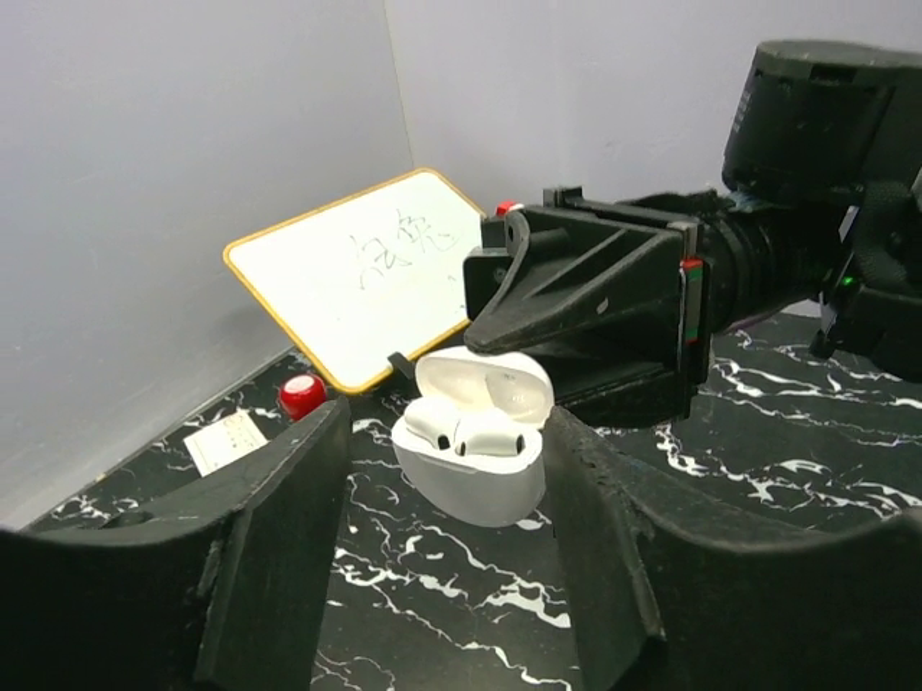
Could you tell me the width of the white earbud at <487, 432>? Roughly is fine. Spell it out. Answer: eighteen millimetres
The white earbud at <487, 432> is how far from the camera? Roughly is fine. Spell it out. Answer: one hundred sixty millimetres
